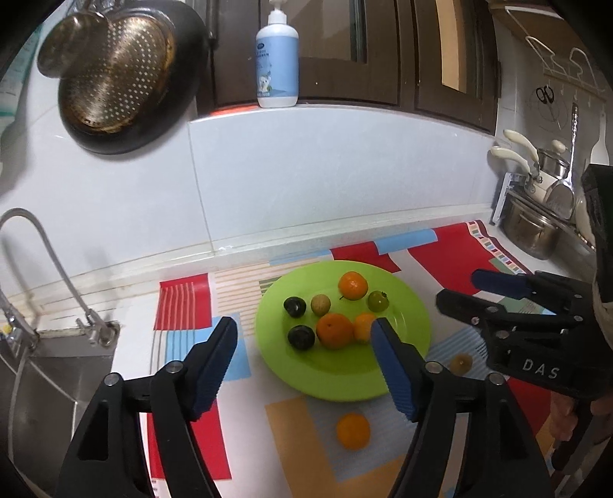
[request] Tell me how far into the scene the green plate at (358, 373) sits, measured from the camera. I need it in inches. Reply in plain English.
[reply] Relative to the camera, the green plate at (358, 373) sits at a depth of 8.9in.
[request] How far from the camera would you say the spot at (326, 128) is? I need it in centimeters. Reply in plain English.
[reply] The spot at (326, 128) sits 29.7cm from the camera.
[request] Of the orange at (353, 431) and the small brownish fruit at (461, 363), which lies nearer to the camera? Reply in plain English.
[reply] The orange at (353, 431) and the small brownish fruit at (461, 363) differ in depth, and the closer of them is the orange.
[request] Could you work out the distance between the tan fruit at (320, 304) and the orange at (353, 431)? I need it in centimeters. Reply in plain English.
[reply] In the real scene, the tan fruit at (320, 304) and the orange at (353, 431) are separated by 15.9cm, point to point.
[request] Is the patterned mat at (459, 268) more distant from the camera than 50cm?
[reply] no
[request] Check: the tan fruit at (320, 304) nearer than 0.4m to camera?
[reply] yes
